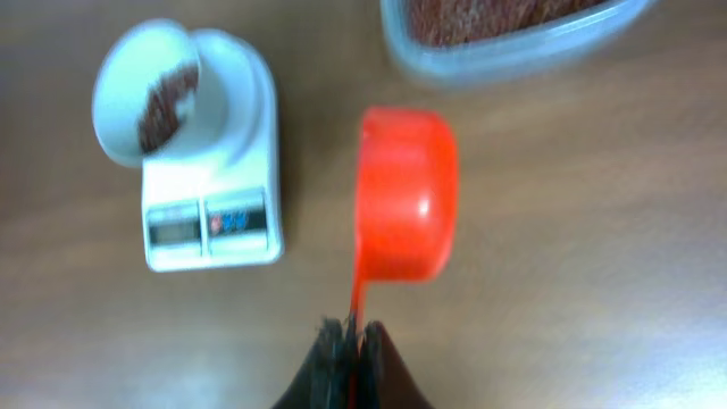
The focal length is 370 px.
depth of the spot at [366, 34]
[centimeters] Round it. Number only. 34
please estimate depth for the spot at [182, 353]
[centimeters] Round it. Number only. 36
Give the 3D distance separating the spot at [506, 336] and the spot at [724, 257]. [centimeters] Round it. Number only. 14
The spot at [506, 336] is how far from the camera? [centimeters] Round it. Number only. 26
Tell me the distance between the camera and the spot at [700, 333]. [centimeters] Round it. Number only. 22
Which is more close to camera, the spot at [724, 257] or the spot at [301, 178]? spot at [724, 257]
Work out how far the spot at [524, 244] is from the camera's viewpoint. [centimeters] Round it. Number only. 26
